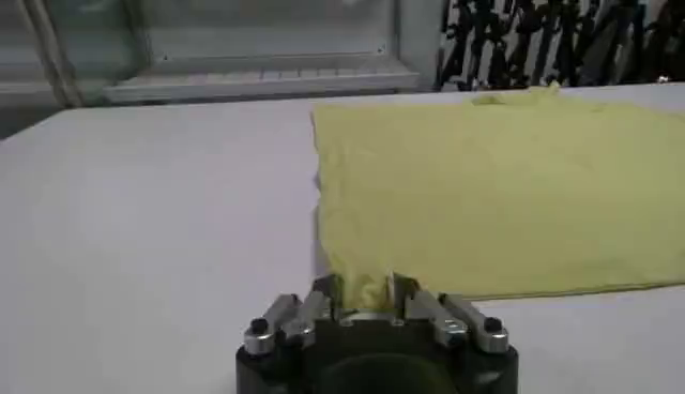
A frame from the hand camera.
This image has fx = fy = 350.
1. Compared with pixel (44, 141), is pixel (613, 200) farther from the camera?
No.
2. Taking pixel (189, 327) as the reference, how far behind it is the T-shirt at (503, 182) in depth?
Roughly 5.6 inches.
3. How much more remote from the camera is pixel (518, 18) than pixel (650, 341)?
Roughly 37.0 inches.
